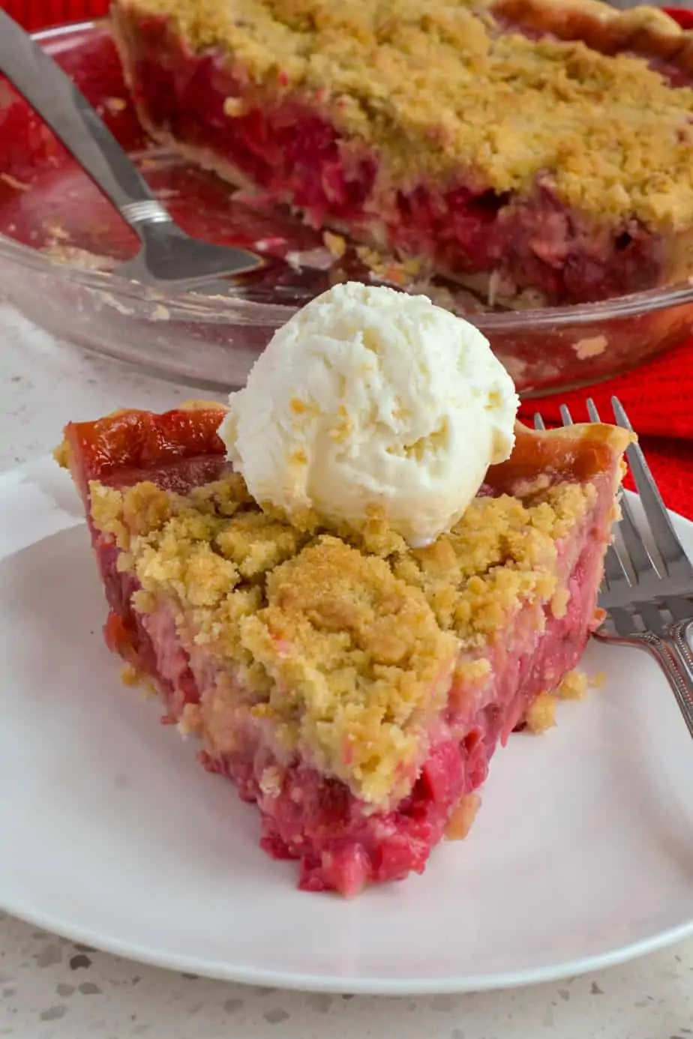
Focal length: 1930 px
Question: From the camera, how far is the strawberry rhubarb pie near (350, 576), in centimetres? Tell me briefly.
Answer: Somewhere near 36.4 cm.

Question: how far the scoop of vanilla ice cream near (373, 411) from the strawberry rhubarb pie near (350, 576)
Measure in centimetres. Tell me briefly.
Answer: Estimated: 3.2 cm.

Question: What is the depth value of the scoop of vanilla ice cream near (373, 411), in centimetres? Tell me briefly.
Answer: 36.7 cm.

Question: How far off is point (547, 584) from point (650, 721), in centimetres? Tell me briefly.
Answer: 3.5 cm or so.

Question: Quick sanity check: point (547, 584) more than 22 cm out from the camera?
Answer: Yes.

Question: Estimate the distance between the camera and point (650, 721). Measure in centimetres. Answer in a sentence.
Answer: I'd estimate 37.8 cm.

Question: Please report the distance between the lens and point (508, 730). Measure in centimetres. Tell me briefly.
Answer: Somewhere near 37.5 cm.

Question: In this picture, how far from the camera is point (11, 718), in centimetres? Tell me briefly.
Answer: Somewhere near 37.2 cm.

